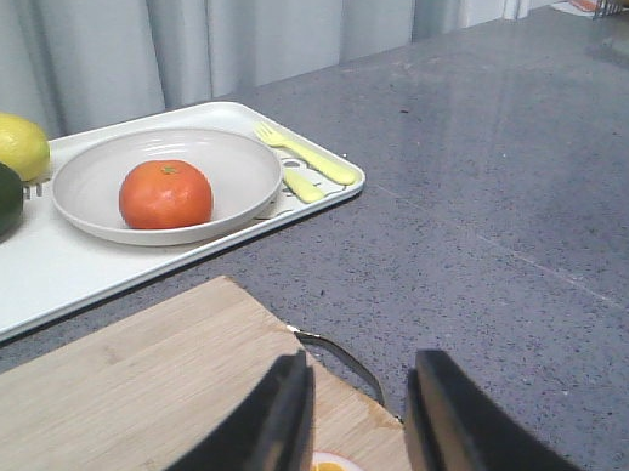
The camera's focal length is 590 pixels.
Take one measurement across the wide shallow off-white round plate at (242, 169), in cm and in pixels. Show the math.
True span: about 19.2 cm
Edge pixels: (52, 187), (279, 187)
Apparent span = 279 - 52 = 227 px
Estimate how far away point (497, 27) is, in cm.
111.5
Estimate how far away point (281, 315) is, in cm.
42.9
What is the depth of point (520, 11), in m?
1.169
